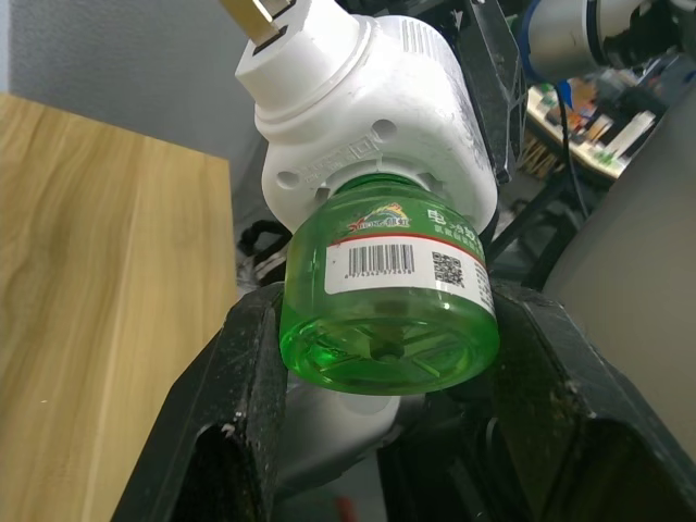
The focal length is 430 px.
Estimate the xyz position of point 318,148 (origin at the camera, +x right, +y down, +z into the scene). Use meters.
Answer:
(-0.007, -0.025, 0.096)

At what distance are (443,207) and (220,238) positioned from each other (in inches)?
15.69

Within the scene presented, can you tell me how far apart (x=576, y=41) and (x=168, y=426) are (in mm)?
300

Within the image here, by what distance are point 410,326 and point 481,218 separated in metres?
0.049

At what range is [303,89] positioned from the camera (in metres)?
0.091

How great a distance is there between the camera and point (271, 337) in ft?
0.251

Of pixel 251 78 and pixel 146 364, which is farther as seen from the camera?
pixel 146 364

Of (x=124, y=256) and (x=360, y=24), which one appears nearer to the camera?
(x=360, y=24)

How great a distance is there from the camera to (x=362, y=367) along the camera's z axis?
8.6cm

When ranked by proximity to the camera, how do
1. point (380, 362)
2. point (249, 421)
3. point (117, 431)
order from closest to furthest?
point (249, 421) → point (380, 362) → point (117, 431)

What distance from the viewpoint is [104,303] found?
0.342 m

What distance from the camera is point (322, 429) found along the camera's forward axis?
35.6 cm

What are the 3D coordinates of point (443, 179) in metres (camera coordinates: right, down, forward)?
(0.022, -0.019, 0.100)

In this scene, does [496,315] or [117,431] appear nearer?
[496,315]

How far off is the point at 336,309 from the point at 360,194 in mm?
27

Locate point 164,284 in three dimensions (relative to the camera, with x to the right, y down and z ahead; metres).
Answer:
(-0.163, 0.022, 0.381)

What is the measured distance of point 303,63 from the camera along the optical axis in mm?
88

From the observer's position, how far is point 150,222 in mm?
419

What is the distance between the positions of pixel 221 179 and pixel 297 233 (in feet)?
1.510

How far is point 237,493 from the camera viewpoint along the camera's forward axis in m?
0.063

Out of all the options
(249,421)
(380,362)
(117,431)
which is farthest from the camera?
(117,431)

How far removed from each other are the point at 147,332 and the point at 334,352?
0.307 meters

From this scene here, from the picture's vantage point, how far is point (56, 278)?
1.103 ft
